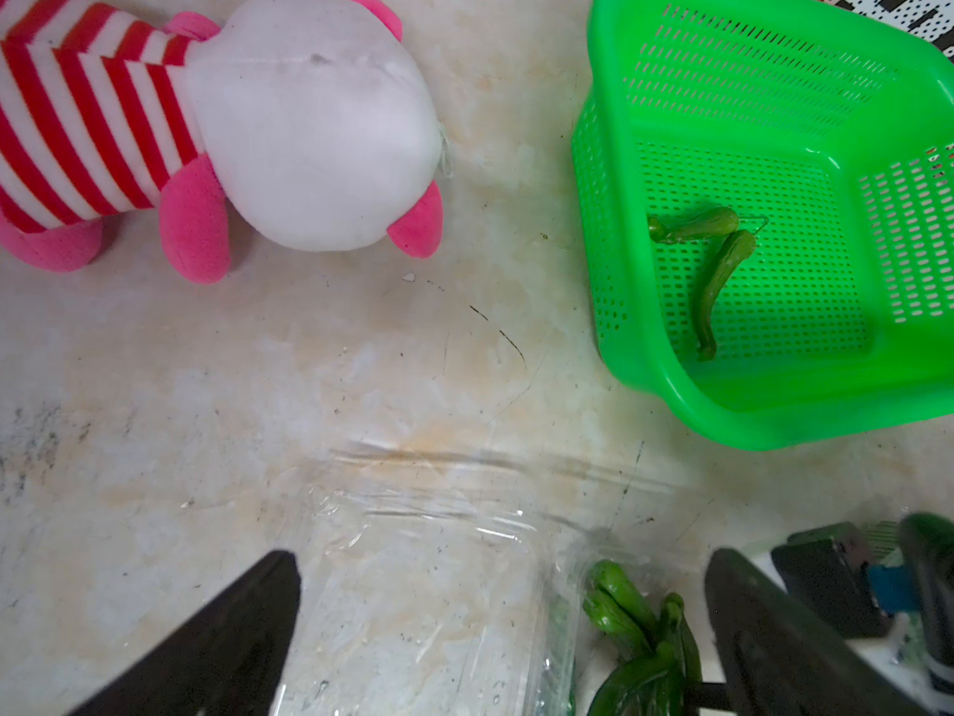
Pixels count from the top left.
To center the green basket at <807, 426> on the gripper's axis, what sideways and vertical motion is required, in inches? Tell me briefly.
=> Shift 6.1 in right and 1.9 in down.
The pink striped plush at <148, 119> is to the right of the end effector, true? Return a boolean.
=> false
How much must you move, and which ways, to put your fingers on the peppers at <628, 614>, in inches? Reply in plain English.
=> To get to the peppers at <628, 614>: 2.9 in right, 6.1 in down and 3.4 in forward.
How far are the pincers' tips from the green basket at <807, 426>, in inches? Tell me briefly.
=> The fingertips are 7.7 in from the green basket at <807, 426>.
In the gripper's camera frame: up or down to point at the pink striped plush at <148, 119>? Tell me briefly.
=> Needs to go up.
